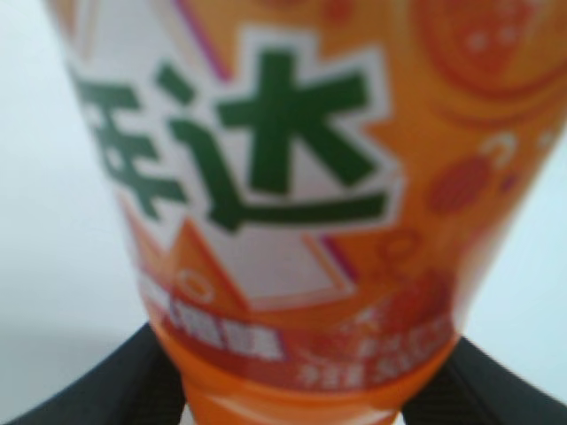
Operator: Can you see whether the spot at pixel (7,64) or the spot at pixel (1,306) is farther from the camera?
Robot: The spot at pixel (7,64)
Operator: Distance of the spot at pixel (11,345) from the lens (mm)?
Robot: 169 millimetres
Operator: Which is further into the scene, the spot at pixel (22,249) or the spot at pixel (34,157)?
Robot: The spot at pixel (34,157)
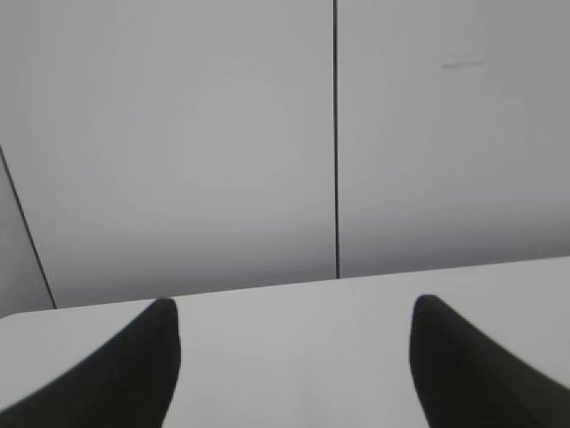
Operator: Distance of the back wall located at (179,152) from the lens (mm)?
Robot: 491 millimetres
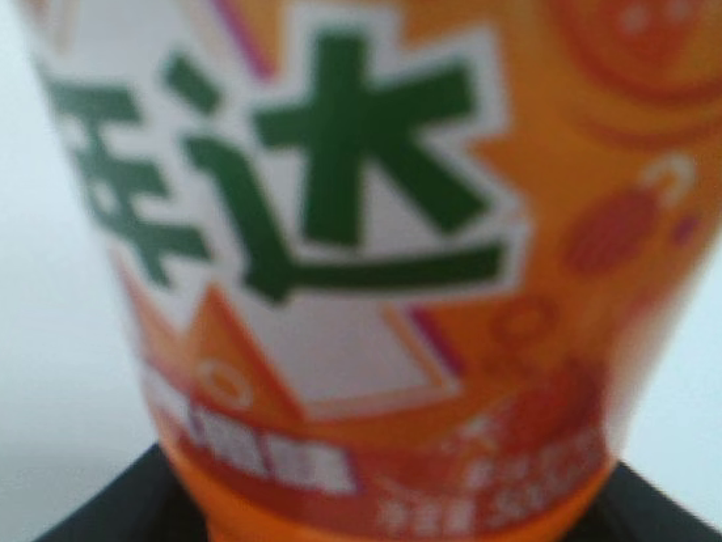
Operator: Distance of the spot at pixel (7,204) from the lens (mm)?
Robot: 250 millimetres
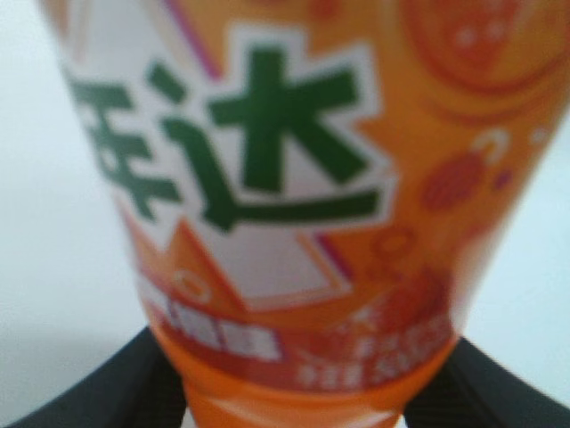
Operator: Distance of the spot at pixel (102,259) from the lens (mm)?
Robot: 203 millimetres
